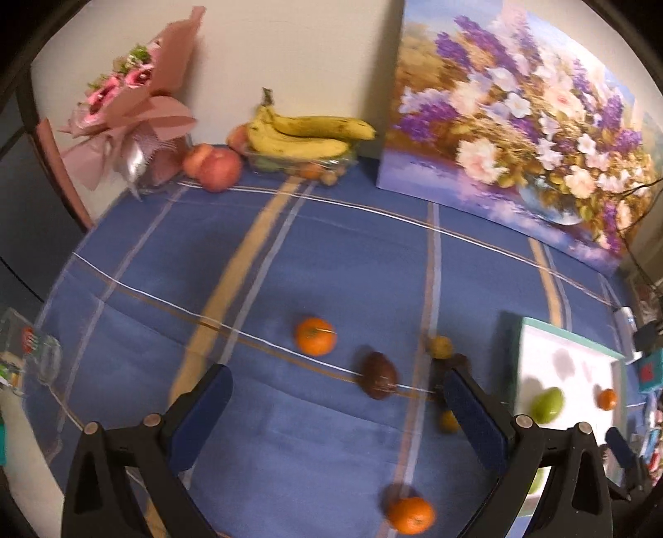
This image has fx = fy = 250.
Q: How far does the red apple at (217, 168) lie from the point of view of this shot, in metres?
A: Its depth is about 0.335 metres.
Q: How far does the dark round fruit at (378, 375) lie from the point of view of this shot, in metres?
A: Its depth is about 0.207 metres.
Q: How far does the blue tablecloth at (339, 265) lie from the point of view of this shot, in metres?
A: Its depth is about 0.295 metres.
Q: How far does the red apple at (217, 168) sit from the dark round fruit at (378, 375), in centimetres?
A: Around 36.9 centimetres, point to point.
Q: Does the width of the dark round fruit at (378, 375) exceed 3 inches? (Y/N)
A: N.
